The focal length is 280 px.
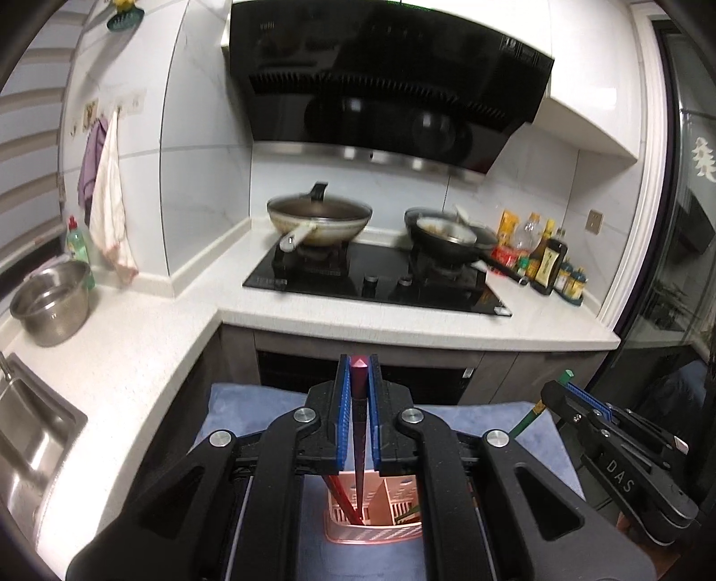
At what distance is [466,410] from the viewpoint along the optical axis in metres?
0.482

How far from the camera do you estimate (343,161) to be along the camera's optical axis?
38.40 inches

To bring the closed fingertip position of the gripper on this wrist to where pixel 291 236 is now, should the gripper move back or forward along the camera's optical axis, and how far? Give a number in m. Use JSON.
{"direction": "forward", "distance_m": 0.394}

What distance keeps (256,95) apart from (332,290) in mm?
689

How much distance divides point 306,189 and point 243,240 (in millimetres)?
318

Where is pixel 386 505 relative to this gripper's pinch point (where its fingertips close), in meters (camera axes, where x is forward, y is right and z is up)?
(0.116, 0.033, -0.216)

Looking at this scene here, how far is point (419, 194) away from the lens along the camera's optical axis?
1037mm

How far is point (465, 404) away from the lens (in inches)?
30.68

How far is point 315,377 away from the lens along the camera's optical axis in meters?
0.703

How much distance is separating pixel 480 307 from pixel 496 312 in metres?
0.053

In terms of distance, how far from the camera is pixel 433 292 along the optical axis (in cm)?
78.7

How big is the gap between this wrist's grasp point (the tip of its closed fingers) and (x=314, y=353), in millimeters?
550

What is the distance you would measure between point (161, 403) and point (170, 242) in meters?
0.384

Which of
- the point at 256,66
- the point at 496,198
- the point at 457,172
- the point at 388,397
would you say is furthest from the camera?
the point at 496,198

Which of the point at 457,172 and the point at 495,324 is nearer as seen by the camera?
the point at 495,324

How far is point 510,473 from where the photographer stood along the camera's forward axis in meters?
0.051

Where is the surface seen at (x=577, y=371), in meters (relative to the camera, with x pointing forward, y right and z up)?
(0.740, 0.800, -0.297)

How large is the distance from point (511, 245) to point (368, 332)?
852mm

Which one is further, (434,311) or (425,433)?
(434,311)

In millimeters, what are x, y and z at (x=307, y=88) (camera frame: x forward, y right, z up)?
(679, -159, 627)

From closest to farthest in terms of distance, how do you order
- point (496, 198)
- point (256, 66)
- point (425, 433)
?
1. point (425, 433)
2. point (256, 66)
3. point (496, 198)

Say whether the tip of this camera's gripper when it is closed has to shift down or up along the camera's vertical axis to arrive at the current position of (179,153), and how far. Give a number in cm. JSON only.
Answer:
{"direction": "up", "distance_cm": 35.8}

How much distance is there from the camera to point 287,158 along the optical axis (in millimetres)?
965

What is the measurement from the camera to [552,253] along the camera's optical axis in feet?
2.771

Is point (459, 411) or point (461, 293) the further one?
point (461, 293)

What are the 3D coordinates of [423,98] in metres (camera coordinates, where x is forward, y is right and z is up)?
(0.681, 0.197, 0.591)

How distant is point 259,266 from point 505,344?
0.722 meters
